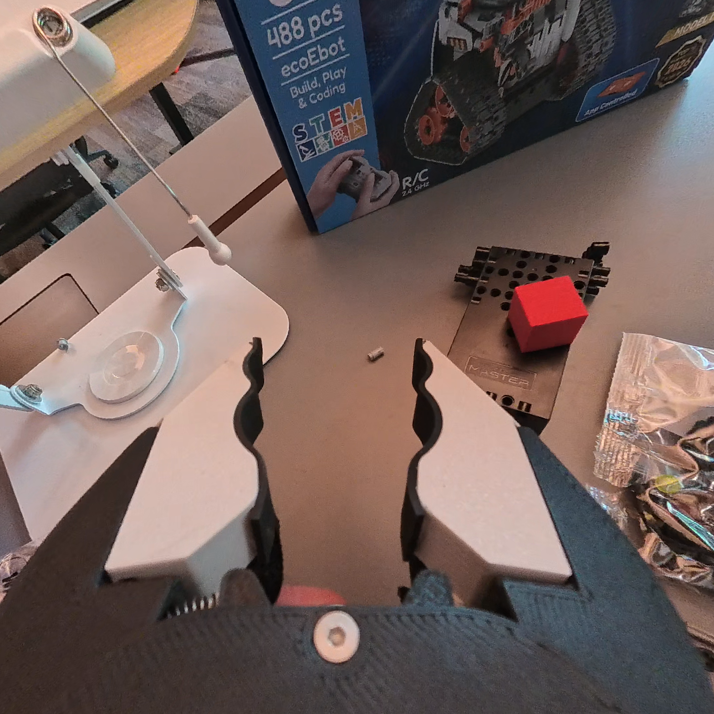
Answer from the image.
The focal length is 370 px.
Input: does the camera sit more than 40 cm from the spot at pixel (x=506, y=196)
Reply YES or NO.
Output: NO
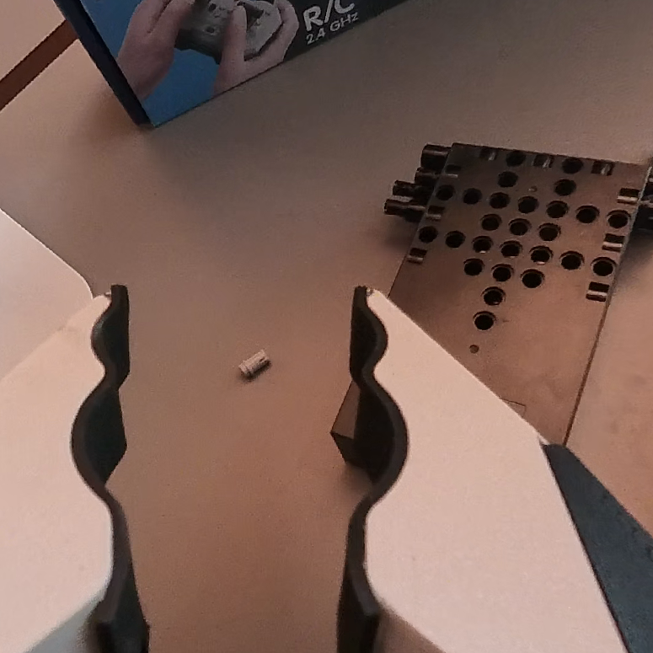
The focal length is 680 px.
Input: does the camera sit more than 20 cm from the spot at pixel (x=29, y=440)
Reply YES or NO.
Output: NO
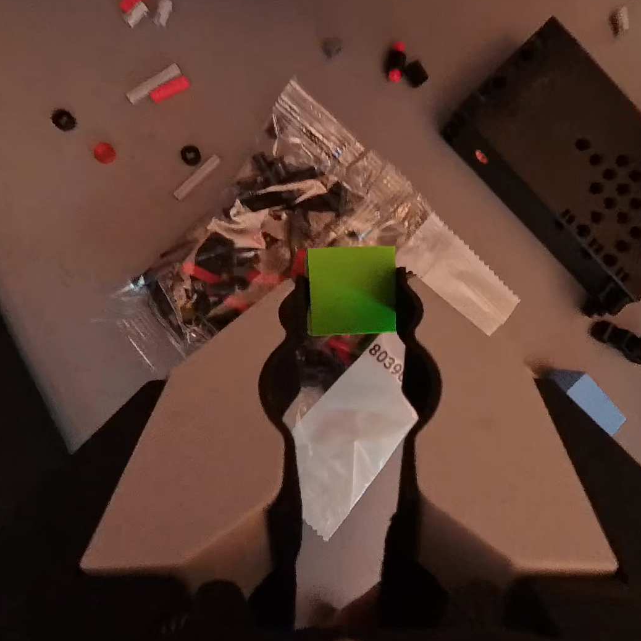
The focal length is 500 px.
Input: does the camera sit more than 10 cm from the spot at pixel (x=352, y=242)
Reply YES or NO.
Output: YES
